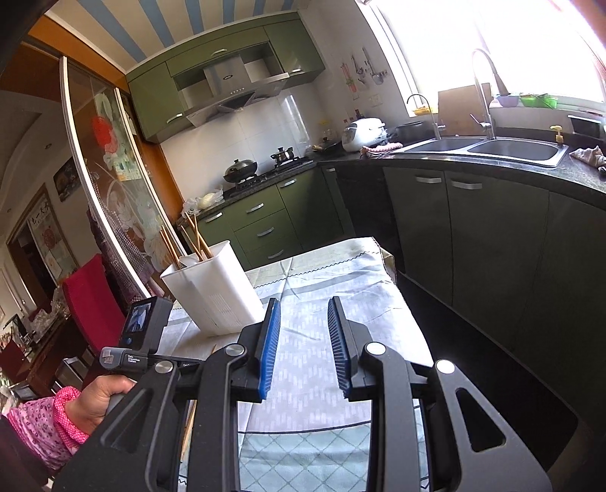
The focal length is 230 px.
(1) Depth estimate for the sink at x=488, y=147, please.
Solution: The sink at x=488, y=147 sits about 66.6 centimeters away.
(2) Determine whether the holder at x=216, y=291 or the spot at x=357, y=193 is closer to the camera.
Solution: Going with the holder at x=216, y=291.
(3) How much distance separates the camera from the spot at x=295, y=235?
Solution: Roughly 202.3 centimeters from the viewpoint.
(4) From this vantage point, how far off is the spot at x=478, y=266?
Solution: Looks like 67.8 centimeters.
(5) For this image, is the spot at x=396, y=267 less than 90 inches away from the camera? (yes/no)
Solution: Yes
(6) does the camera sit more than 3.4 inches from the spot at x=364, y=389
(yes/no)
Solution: No
